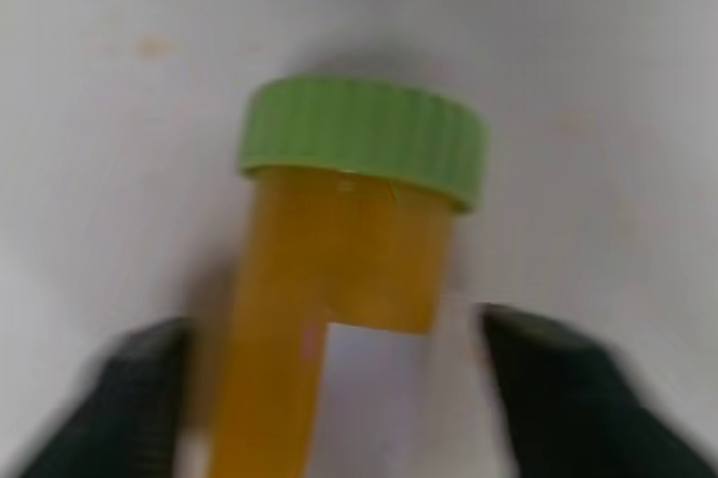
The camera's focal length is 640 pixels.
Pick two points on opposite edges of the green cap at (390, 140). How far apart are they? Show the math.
True size ≈ 3.4 cm
Endpoints: (248, 115), (484, 157)
Apparent size = √((484 − 248)² + (157 − 115)²) = 240 px
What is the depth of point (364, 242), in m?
0.085
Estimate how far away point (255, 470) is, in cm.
8.9
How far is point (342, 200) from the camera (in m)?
0.084
